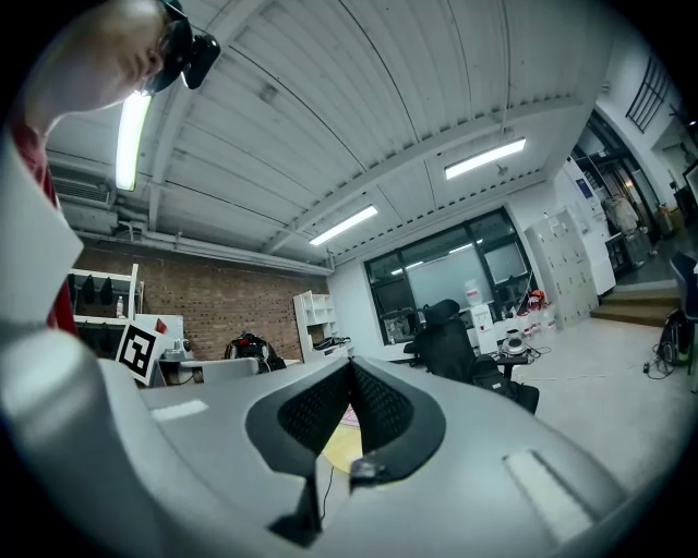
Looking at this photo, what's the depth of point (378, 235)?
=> 373cm.
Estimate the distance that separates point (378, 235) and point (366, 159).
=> 213cm.
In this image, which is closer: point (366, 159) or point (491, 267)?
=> Point (366, 159).
